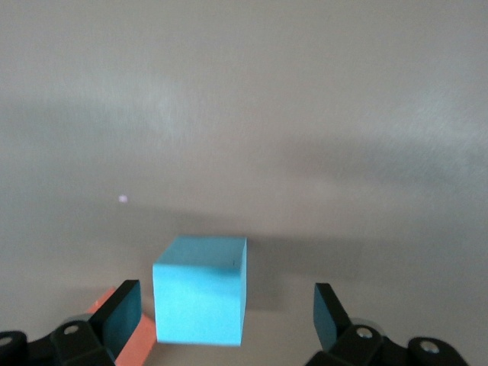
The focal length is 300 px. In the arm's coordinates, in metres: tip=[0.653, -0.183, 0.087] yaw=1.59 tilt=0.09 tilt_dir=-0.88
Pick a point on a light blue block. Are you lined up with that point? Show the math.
Light blue block: pixel (200, 290)
Going straight down, the gripper lands at: (235, 268)
Gap right in the picture ≈ -0.024 m
Gap up in the picture ≈ -0.015 m
Picture right, in the arm's axes = (cos(yaw), sin(yaw)) = (cos(1.59), sin(1.59)) = (-0.019, 1.000)
Picture up, in the arm's axes = (-sin(yaw), cos(yaw)) = (-1.000, -0.019)
Move = gap right × picture right + gap up × picture up = -0.024 × (-0.019, 1.000) + (-0.015) × (-1.000, -0.019) = (0.015, -0.024) m
Target = tip + move = (0.653, -0.183) + (0.015, -0.024) = (0.668, -0.207) m
Distance to move = √(0.015² + (-0.024)²) = 0.028 m
Lined up (within 0.02 m)? 0.028 ≥ 0.02, so no
